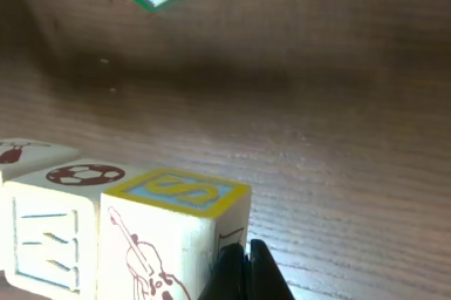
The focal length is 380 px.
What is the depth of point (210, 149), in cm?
19.6
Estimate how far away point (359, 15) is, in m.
0.179
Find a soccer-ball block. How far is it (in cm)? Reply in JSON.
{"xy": [49, 218], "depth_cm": 8.8}
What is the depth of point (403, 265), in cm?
17.6
